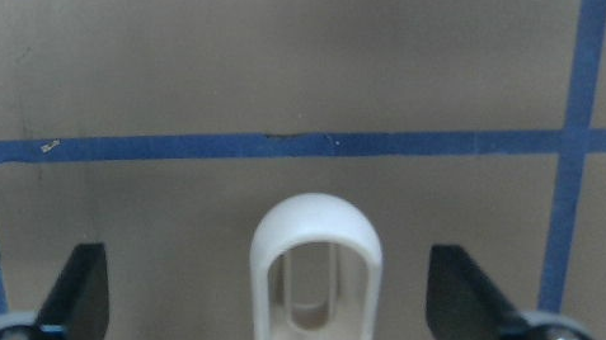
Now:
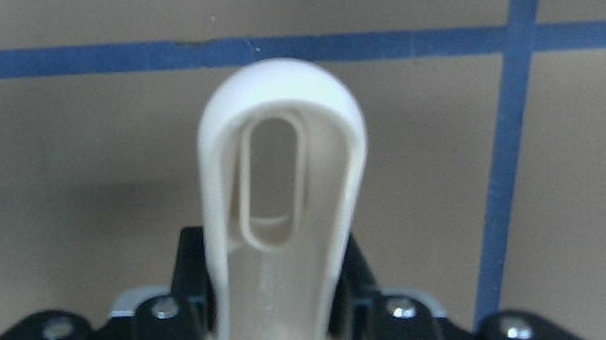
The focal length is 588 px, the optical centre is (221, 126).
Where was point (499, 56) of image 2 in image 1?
[555, 155]
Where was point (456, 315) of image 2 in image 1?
out of view
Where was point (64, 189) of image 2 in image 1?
[162, 255]
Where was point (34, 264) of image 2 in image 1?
[132, 317]
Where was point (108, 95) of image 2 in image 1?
[205, 177]
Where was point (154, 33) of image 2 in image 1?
[248, 127]
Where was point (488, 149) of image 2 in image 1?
[543, 236]
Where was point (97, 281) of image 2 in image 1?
[185, 335]
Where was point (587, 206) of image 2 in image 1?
out of view
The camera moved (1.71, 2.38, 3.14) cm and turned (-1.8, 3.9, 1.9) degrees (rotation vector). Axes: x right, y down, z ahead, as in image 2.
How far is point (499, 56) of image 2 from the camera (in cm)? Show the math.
Match in image 1: (555, 155)
Lens distortion: small
Corrected for the turn = (555, 155) rotated by (1.8, -3.9, -1.9) degrees = (504, 126)
Parallax in y = 126 - 56 = 70 px
Pixels from centre = 126 - 126 = 0 px
Depth = (focal length × move down - pixels from centre × move ahead) / parallax = (588 × 2.38 - 0 × 3.14) / 70 = (1399.44 - 0) / 70 = 1399.44 / 70 = 20.0 cm
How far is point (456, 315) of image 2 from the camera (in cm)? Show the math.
Match in image 1: out of view, so can't triangulate
Estimated depth ≈ 22.6 cm
